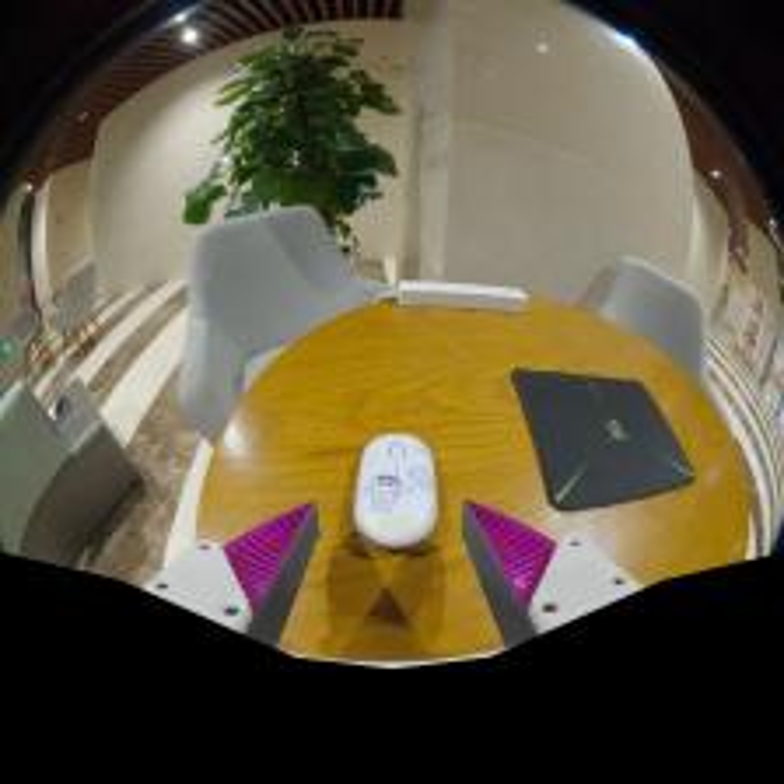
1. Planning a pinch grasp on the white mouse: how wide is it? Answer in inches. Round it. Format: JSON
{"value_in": 2}
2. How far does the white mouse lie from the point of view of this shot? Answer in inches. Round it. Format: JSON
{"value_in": 8}
